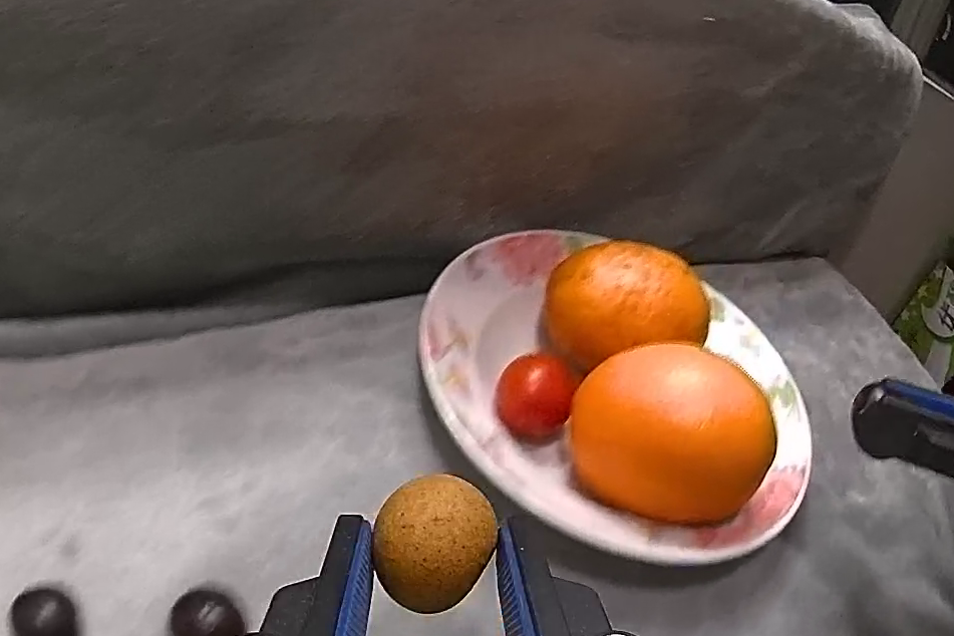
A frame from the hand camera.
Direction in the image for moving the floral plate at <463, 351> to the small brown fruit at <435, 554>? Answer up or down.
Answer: Down.
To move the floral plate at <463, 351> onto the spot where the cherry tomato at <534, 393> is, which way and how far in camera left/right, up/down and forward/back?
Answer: 2.5 cm right, 1.6 cm down, 1.5 cm back.
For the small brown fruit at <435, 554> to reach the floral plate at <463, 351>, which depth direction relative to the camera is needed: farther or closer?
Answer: Farther.
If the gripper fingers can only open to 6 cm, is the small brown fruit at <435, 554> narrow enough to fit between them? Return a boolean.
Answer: True
